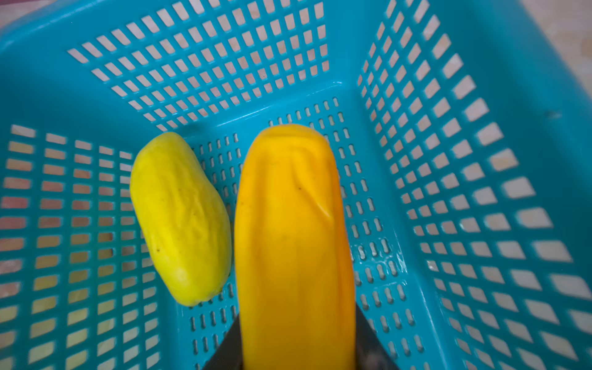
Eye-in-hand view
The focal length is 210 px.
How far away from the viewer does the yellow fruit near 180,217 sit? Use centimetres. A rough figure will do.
~14 cm

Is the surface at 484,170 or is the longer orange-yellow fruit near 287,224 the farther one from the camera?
the surface at 484,170

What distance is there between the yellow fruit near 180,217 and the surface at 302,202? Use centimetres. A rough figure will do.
~11 cm

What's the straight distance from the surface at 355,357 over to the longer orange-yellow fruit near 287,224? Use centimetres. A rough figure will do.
~4 cm

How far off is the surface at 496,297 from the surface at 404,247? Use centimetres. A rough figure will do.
~6 cm

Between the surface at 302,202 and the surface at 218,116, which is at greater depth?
the surface at 218,116

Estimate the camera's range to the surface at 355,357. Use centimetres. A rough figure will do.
~6 cm

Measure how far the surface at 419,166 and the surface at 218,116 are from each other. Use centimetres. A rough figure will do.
~17 cm

